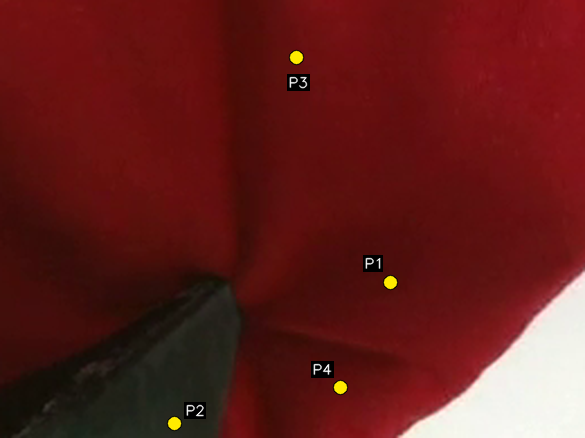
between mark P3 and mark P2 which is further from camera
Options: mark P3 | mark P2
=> mark P3
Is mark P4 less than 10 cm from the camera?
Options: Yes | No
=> No
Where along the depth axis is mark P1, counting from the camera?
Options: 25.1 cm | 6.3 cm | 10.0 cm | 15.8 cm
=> 15.8 cm
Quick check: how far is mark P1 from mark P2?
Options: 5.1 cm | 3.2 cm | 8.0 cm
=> 5.1 cm
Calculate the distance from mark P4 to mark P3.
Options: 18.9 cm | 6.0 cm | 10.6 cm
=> 6.0 cm
